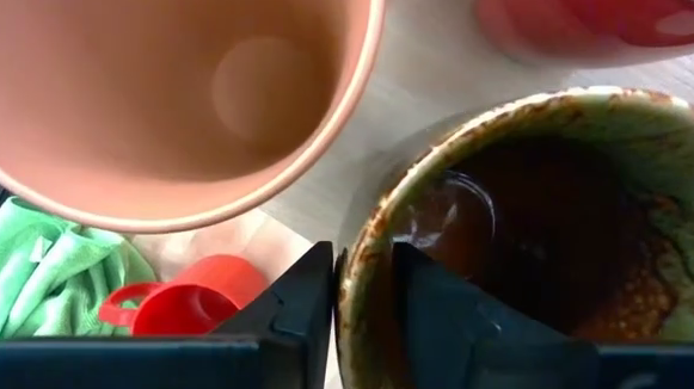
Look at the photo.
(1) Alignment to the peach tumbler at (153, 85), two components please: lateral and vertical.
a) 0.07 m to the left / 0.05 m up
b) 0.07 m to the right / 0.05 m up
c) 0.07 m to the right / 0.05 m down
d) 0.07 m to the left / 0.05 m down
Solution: a
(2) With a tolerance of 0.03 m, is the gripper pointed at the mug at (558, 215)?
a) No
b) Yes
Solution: a
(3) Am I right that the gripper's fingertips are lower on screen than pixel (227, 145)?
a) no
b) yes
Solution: b
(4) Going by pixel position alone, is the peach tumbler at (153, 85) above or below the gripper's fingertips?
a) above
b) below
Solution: a
